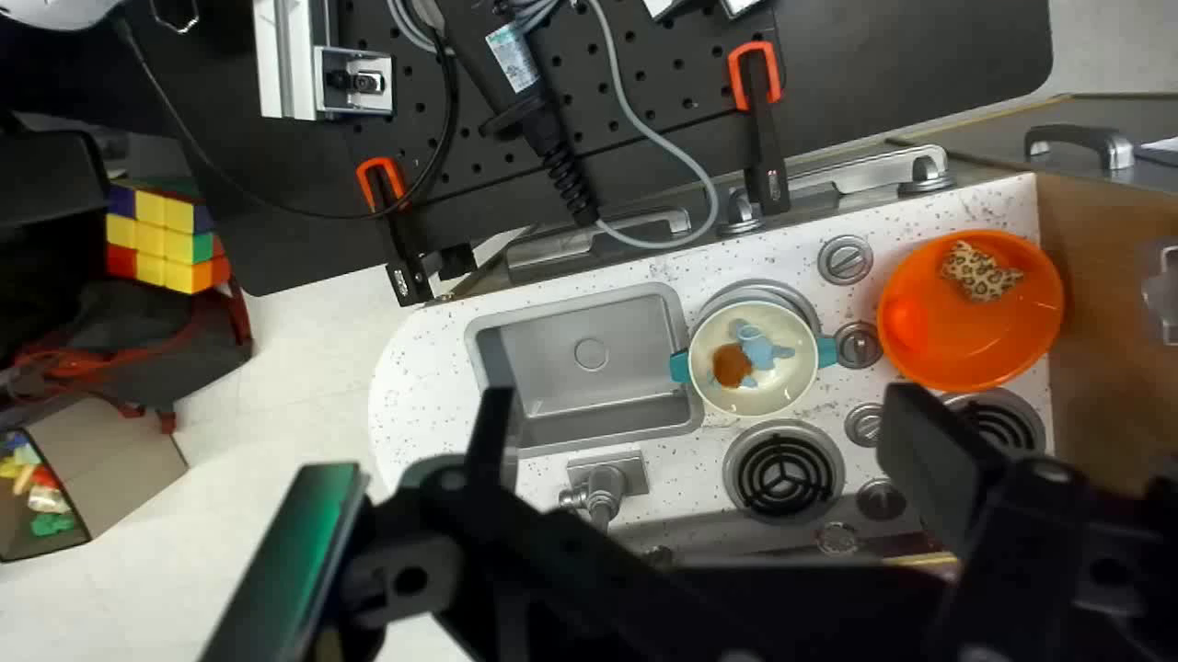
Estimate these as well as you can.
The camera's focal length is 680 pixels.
Measured from the camera, the cream pot is 695 millimetres away.
The true width of the cream pot is 126 millimetres.
